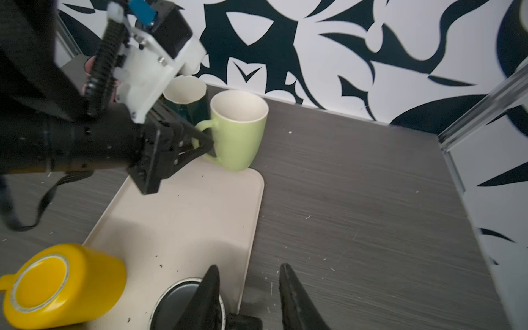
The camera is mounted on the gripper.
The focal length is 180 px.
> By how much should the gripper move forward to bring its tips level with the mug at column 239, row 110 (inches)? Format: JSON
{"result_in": 9.7}
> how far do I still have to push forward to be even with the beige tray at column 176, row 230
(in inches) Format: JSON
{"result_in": 7.5}
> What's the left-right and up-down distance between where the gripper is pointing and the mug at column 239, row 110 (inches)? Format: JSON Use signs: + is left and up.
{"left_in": 0.7, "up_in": 1.1}
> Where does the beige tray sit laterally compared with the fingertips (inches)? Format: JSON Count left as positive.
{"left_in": 5.2}
